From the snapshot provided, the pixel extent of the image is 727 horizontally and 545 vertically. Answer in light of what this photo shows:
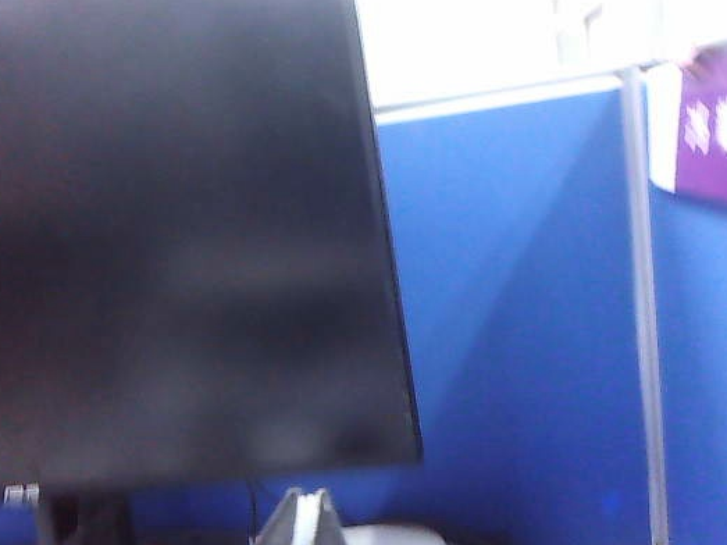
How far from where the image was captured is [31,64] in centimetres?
42.4

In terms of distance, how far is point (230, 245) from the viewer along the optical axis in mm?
435

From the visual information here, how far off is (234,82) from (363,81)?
0.085 m

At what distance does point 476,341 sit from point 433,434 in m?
0.102

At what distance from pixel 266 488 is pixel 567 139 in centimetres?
43.1

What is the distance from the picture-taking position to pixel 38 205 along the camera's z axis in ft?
1.451

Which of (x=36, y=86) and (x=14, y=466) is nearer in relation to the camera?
(x=36, y=86)

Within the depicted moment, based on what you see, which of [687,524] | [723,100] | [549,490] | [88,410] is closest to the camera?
[723,100]

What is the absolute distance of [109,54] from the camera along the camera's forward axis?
1.368 ft

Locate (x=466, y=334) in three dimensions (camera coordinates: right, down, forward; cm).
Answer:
(9.5, 5.7, 58.7)

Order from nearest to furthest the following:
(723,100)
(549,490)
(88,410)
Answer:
(723,100) → (88,410) → (549,490)

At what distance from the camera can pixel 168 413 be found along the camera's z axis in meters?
0.468

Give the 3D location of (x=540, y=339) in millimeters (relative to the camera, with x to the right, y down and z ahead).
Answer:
(162, 62, 583)

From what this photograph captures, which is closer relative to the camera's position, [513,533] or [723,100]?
[723,100]

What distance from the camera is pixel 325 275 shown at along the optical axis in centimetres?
43.3

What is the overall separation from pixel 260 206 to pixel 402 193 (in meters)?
0.173

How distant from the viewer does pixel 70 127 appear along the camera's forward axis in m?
0.429

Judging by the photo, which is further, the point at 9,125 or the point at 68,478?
the point at 68,478

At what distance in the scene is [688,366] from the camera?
1.633 feet

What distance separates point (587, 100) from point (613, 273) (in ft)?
0.504

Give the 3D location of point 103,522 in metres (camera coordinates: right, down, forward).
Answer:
(-0.220, 0.211, 0.545)

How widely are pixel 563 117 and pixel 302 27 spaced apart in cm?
25.3

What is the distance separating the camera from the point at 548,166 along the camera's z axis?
54.8cm
